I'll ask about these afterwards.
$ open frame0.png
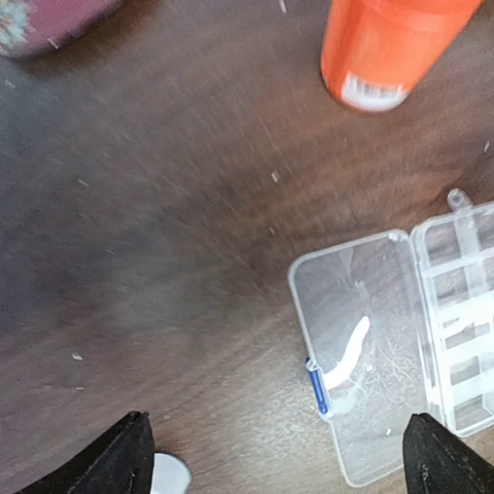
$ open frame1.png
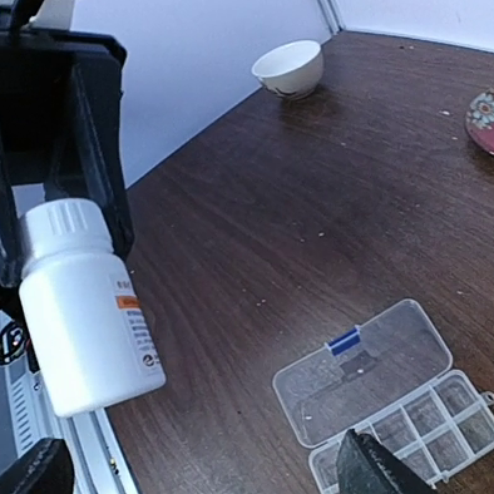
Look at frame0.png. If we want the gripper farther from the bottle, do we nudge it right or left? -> Left.
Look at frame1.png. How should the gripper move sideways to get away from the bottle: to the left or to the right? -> Right.
